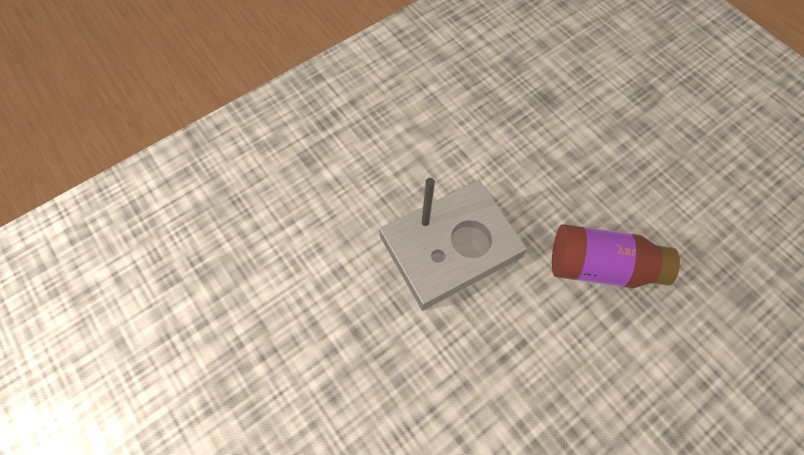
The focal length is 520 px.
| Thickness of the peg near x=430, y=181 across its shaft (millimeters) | 7 |
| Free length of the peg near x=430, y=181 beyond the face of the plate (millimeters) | 67 |
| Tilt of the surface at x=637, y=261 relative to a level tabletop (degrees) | 23 |
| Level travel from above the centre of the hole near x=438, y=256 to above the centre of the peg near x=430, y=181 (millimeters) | 31 |
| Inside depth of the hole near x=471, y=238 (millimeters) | 13 |
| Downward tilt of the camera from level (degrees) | 66 |
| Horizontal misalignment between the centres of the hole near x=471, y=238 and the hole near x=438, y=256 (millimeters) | 31 |
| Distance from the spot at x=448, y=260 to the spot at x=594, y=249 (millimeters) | 110 |
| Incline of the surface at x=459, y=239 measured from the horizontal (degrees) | 0 |
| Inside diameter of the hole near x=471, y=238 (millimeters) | 33 |
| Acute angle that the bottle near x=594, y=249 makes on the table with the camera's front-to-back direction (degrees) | 82 |
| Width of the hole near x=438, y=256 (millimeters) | 11 |
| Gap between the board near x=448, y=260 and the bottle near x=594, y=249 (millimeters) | 24 |
